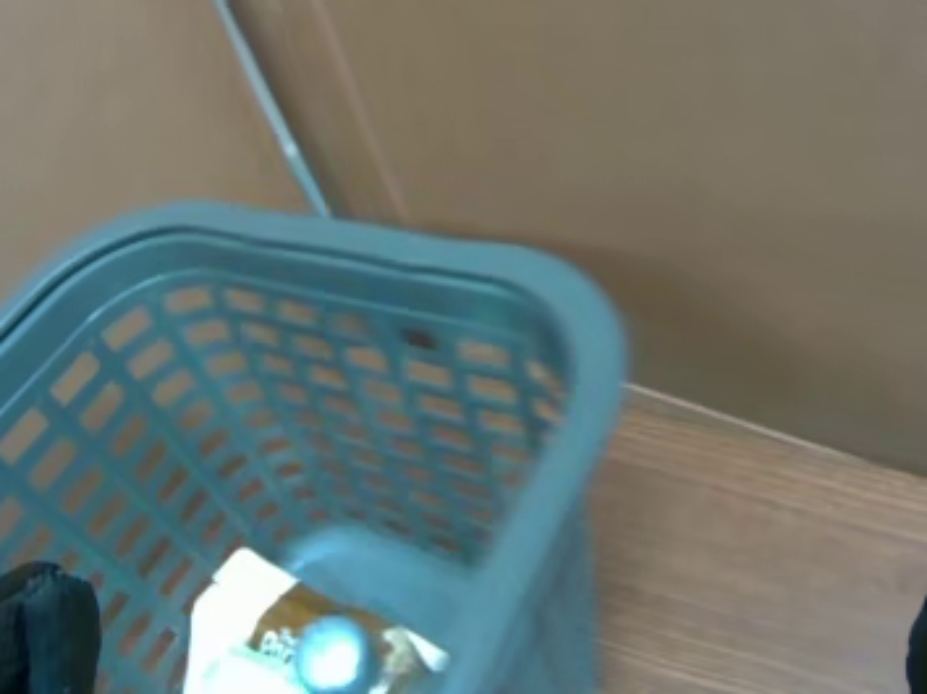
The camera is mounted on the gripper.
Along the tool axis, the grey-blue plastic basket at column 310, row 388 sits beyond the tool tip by 325 millimeters.
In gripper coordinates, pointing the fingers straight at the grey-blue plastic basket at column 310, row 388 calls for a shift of 100 millimeters left and 168 millimeters down.
